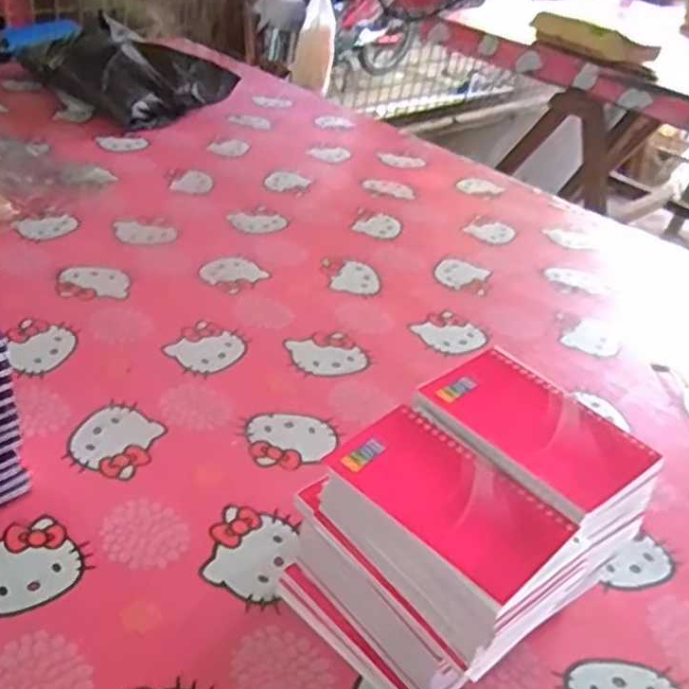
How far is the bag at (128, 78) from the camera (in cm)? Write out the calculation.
Opposite edges: (16, 56), (240, 78)
True size ≈ 39.9 cm
Size in pixels = √((240 - 16)² + (78 - 56)²) = 225 px
Focal length ≈ 740 px
Distance = focal length × true size / size in pixels = 740 × 39.9 / 225 = 131.2 cm
